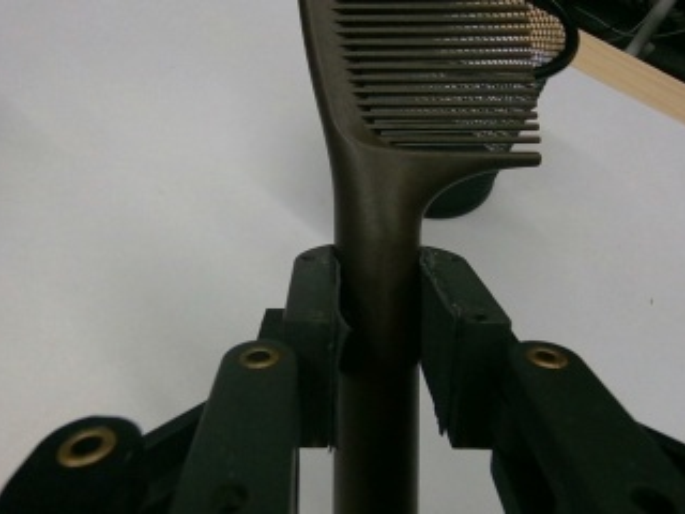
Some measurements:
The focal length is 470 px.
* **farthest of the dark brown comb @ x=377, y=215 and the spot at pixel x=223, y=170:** spot at pixel x=223, y=170
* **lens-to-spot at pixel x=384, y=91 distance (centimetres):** 9.0
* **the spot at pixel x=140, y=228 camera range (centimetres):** 24.4
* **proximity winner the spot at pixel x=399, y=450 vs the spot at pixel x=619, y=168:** spot at pixel x=399, y=450
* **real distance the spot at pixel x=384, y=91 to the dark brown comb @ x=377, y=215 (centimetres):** 2.5
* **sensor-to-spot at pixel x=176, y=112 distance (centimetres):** 29.3
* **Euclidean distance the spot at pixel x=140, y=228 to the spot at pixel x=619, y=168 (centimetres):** 29.6
